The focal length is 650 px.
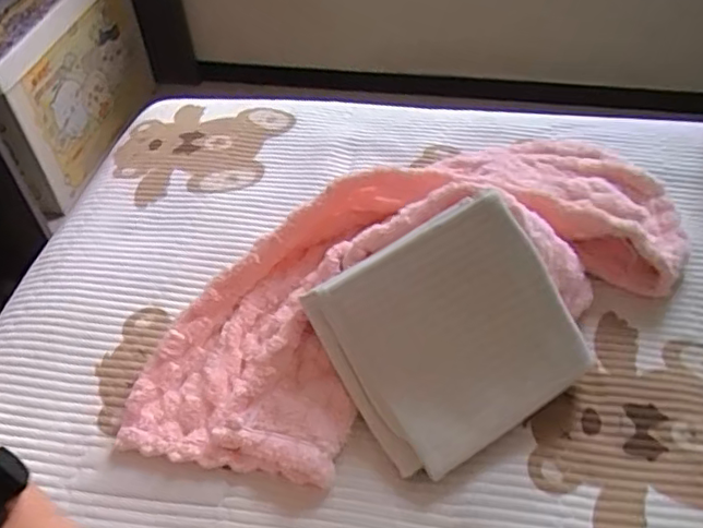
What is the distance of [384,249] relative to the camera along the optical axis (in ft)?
1.917

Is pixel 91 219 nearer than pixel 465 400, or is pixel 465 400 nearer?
pixel 465 400

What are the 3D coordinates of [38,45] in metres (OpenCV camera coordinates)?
(-0.630, -0.441, 1.304)

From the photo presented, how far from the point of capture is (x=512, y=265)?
559mm

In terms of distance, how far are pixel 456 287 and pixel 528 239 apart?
8.2 centimetres

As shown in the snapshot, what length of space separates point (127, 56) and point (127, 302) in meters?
1.100

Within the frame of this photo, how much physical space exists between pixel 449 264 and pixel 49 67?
1123mm

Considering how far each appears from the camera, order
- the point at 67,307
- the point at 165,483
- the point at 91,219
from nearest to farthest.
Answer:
the point at 165,483, the point at 67,307, the point at 91,219

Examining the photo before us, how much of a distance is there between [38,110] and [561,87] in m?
1.246

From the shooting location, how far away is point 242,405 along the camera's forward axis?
0.560m

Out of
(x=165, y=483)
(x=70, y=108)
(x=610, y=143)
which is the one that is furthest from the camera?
(x=70, y=108)

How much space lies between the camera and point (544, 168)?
74.9cm

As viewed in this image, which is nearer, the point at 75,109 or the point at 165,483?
the point at 165,483

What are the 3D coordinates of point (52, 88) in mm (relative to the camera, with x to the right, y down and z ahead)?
(-626, -367, 1357)

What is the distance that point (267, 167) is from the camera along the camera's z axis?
2.625 feet

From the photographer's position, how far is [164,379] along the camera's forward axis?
1.905ft

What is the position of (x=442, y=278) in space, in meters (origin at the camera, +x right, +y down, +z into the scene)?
(0.078, 0.013, 0.551)

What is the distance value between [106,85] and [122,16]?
0.164m

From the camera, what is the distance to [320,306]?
0.568 metres

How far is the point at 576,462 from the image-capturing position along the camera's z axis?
0.547 meters

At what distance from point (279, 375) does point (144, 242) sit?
256mm

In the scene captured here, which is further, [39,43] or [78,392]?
[39,43]

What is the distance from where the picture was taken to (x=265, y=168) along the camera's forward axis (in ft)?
2.618
